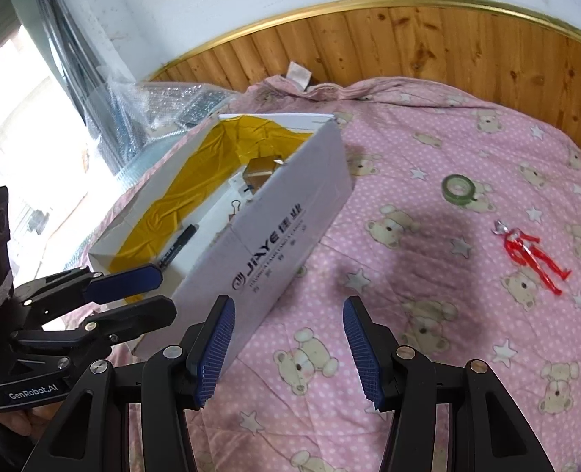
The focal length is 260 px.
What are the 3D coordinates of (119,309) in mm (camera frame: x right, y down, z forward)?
(-90, 39, 112)

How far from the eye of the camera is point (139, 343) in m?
0.166

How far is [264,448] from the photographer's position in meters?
0.188

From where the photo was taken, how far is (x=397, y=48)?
1.168 ft

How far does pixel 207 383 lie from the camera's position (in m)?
0.073

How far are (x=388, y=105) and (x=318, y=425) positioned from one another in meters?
0.503

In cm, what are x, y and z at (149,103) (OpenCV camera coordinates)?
(-52.4, -49.2, 77.9)

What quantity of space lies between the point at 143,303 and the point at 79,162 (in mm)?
4053

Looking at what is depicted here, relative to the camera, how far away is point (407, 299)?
0.789ft

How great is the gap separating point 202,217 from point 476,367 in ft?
1.423

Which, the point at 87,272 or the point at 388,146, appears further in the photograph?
the point at 388,146

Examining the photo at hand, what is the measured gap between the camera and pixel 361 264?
28.3cm

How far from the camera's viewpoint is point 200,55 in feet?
2.200

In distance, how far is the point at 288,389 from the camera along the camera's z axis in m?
0.225

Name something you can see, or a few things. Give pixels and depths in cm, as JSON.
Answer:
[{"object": "pink quilt", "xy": [473, 331], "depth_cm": 19.2}, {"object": "tape roll", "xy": [458, 189], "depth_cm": 28.7}]

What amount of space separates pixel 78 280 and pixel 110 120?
3.634ft

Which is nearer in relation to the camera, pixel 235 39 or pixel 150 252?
pixel 150 252

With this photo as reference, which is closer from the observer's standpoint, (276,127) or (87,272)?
(87,272)
